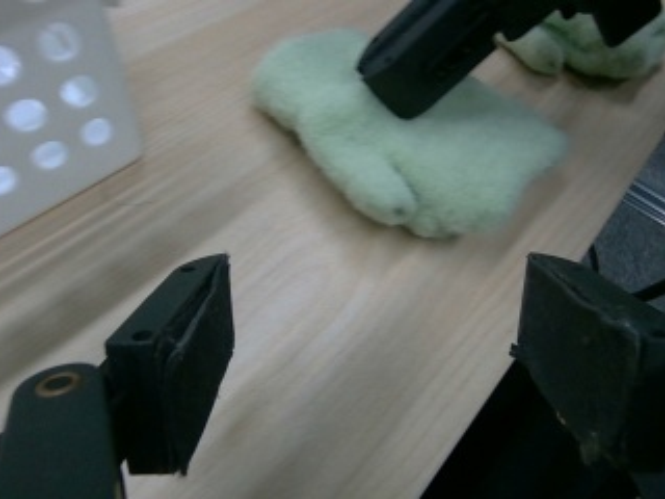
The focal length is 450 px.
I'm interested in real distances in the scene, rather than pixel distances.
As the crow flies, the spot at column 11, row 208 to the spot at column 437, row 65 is 0.137 m.
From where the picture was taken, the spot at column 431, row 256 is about 0.155 m away.
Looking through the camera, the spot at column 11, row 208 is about 0.136 m away.
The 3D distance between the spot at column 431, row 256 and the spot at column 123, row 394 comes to 0.112 m.
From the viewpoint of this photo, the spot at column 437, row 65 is 0.143 m away.
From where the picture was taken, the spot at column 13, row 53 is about 0.106 m away.
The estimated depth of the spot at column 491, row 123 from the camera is 0.163 m.
